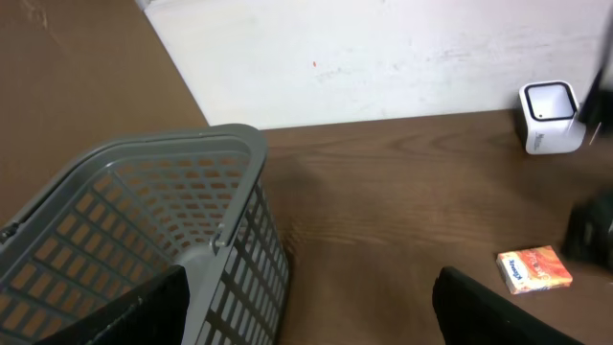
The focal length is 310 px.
Query: I'm trying to figure out if the spot at (110,218) or the spot at (52,305) is closer to the camera. Which?
Result: The spot at (52,305).
Query: Distance of the spot at (172,133) relative to the spot at (306,111)?
Result: Approximately 43.8 centimeters.
Query: Estimate depth: the spot at (172,133).
Result: Approximately 41.8 centimeters.
Query: Which object lies further away from the lens, the spot at (134,327) or the spot at (351,294)?
Result: The spot at (351,294).
